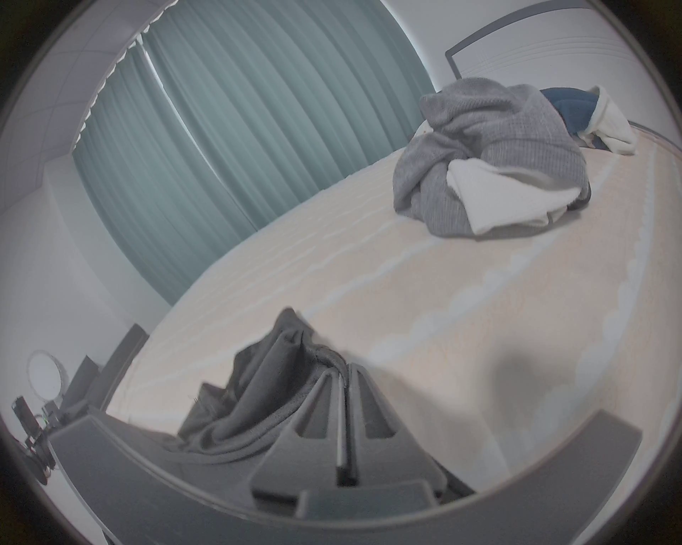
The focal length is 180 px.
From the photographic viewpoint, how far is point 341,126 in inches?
41.33

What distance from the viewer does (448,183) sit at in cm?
15.3

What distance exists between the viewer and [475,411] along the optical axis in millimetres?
58

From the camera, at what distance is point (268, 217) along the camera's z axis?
4.447 ft

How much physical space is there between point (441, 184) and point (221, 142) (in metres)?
1.537

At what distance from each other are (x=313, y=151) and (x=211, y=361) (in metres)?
1.334

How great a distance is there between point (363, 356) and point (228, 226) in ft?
5.348

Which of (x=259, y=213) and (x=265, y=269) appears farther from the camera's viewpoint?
(x=259, y=213)

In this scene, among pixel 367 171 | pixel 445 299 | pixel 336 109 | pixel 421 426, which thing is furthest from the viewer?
pixel 336 109

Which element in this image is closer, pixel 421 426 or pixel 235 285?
pixel 421 426

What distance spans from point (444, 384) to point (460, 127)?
8.71 inches

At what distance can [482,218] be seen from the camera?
11.7 cm

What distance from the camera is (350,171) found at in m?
1.223

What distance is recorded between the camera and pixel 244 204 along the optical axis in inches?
50.50

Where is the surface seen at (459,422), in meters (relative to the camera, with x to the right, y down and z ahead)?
(0.052, 0.066, 0.058)

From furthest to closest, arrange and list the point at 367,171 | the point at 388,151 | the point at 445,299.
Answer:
the point at 388,151
the point at 367,171
the point at 445,299

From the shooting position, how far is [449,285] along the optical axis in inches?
4.61

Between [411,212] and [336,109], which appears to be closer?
[411,212]

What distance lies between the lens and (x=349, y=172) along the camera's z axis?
122.5cm

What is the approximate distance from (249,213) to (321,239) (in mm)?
1283

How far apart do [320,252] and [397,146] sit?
1.319 m

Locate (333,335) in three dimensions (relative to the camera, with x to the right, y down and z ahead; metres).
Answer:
(-0.006, 0.049, 0.138)

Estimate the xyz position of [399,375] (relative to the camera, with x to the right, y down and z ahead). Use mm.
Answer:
(32, 56, 91)
